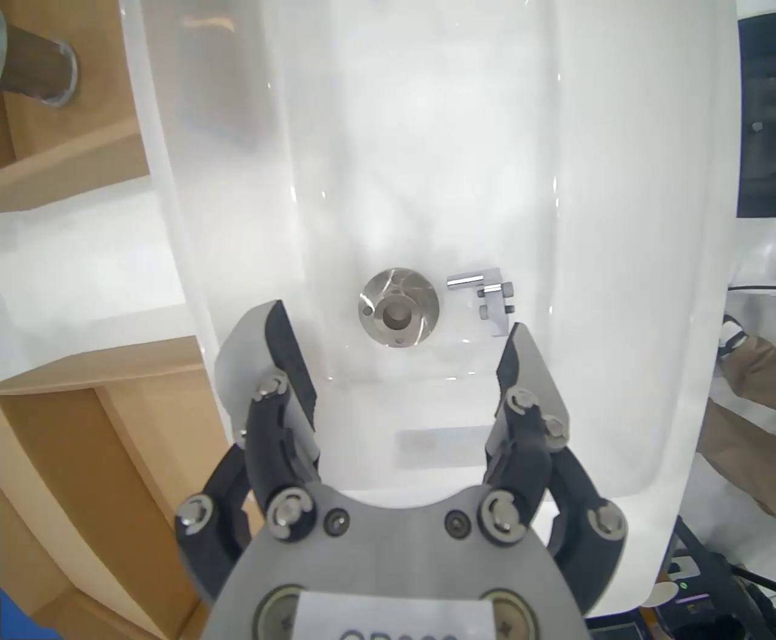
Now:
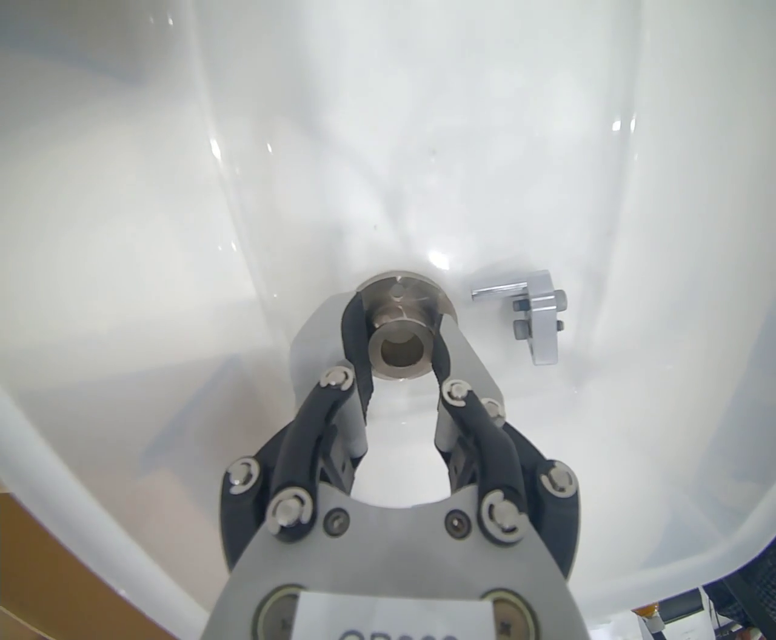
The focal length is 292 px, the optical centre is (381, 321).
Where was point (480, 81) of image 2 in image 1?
[449, 147]
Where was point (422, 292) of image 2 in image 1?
[414, 281]
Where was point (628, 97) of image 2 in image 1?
[554, 150]
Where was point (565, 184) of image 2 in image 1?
[512, 209]
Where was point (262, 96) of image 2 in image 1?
[320, 158]
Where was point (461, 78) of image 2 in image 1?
[437, 146]
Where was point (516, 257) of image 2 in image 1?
[480, 259]
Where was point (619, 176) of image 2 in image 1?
[553, 203]
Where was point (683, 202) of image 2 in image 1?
[611, 220]
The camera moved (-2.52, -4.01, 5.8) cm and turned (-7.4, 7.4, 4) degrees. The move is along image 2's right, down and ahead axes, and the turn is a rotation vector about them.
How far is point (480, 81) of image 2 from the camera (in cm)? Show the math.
Match in image 1: (449, 147)
Lens distortion: too large to triangulate
Estimated depth ≈ 10.1 cm
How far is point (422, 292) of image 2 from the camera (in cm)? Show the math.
Match in image 1: (414, 281)
Lens distortion: small
Corrected for the turn = (414, 281) rotated by (7.4, -7.4, -4) degrees = (372, 241)
Parallax in y = 241 - 292 = -51 px
Pixels from centre = 241 - 321 = -80 px
Depth = (focal length * move down - pixels from centre * move ahead) / parallax = (292 * (-4.01) - (-80) * 5.8) / (-51) = (-1170.92 - (-464)) / (-51) = -706.92 / (-51) = 13.9 cm
